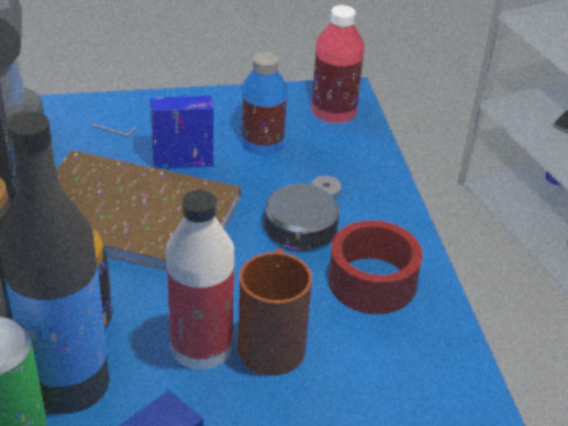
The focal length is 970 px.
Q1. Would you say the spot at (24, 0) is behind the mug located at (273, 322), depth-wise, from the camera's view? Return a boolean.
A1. True

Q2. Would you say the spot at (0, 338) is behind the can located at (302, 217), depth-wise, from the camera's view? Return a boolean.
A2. False

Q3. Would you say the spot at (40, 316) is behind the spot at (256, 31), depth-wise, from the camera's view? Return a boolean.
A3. False

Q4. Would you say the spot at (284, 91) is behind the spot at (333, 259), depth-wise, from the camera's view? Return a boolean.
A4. True

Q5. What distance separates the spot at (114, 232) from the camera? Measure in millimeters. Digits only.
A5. 1080

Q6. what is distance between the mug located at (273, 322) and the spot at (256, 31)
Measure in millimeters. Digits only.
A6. 1843

